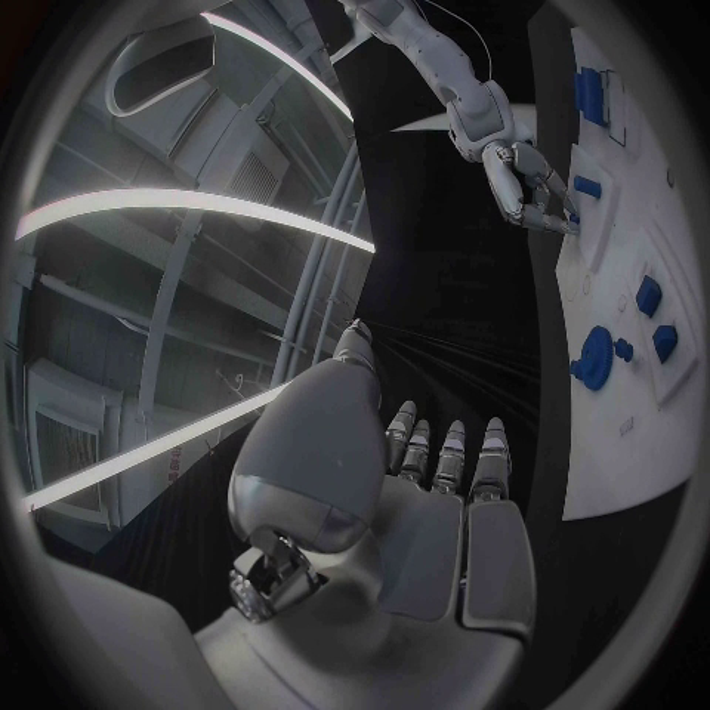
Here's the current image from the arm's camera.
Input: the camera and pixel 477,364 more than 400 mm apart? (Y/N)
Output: Y
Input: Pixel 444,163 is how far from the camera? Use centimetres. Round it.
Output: It's 98 cm away.
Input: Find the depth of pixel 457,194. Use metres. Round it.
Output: Somewhere near 1.07 m.
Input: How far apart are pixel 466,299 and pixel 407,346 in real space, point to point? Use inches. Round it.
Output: The distance is about 19 in.
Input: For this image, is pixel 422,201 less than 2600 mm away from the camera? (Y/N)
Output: Y
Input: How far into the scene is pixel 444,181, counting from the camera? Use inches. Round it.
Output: 42 in, roughly.
